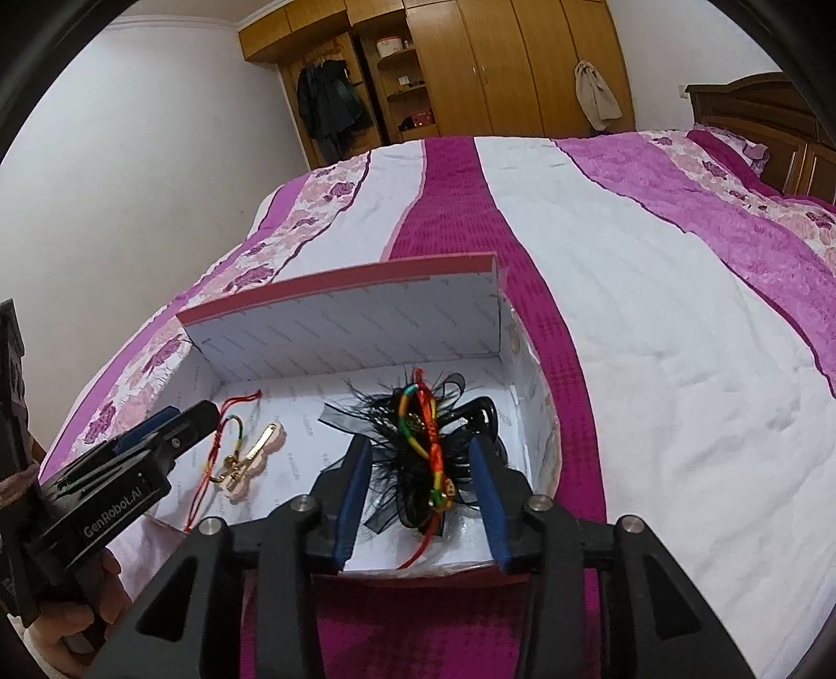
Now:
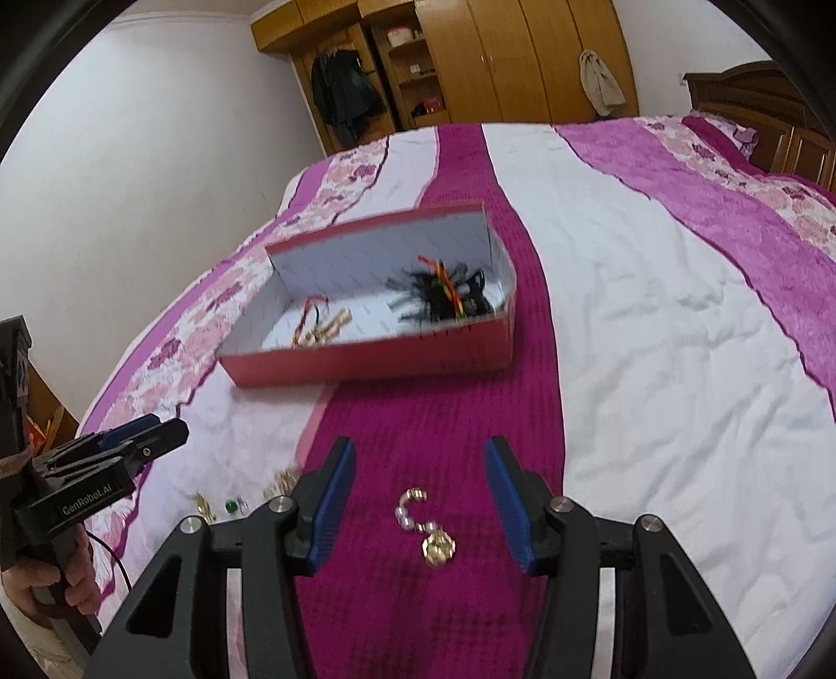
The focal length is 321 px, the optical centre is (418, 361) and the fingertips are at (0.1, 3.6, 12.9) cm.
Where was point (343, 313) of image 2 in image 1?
[272, 431]
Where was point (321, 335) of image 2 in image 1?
[241, 471]
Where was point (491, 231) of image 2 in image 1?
[503, 302]
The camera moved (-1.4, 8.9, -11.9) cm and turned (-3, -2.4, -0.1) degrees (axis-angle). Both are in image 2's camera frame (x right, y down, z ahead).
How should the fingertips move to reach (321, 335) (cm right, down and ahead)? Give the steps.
Match in image 1: (241, 471)
Lens distortion: too large to triangulate
Estimated depth ≈ 30.8 cm
Right of the camera ≈ -9.6 cm
Down from the camera ≈ -2.6 cm
From the fingertips = (right, down, depth) - fingertips = (-9.6, -2.6, 30.8) - (0.1, 3.6, 12.9) = (-9.7, -6.2, 17.9) cm
Between the fingers? no
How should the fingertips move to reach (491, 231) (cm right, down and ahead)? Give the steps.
Match in image 1: (503, 302)
Lens distortion: too large to triangulate
Estimated depth ≈ 30.5 cm
Right of the camera ≈ 7.5 cm
Down from the camera ≈ -13.4 cm
From the fingertips = (right, down, depth) - fingertips = (7.5, -13.4, 30.5) - (0.1, 3.6, 12.9) = (7.4, -17.0, 17.6) cm
Between the fingers? no
